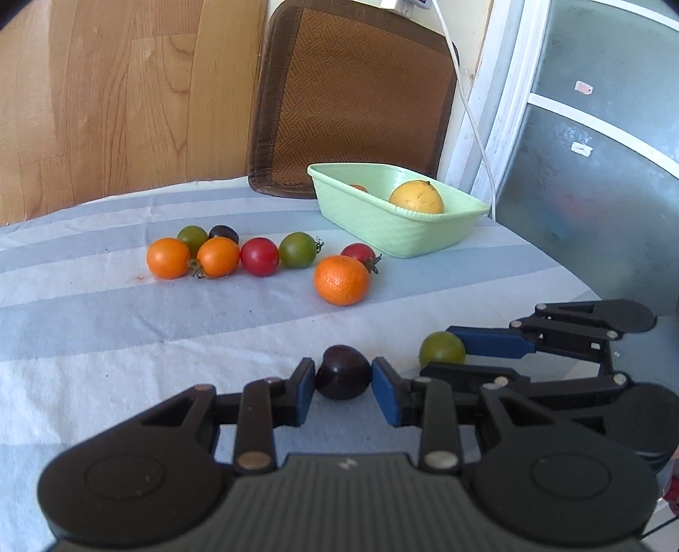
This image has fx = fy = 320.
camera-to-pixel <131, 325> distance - 16.7 cm
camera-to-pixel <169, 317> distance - 18.1 cm
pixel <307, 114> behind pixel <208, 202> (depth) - 5.6 cm
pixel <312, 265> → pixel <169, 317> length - 12.6 cm
